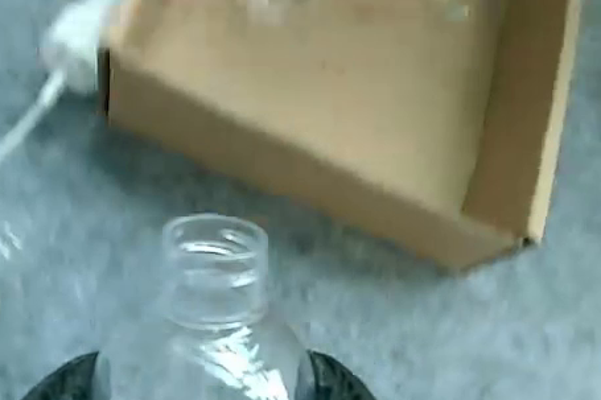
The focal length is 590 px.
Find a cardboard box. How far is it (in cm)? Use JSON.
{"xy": [406, 116], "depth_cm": 24.5}
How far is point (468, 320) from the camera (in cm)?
22.8
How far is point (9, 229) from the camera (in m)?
0.203
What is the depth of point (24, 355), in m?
0.194
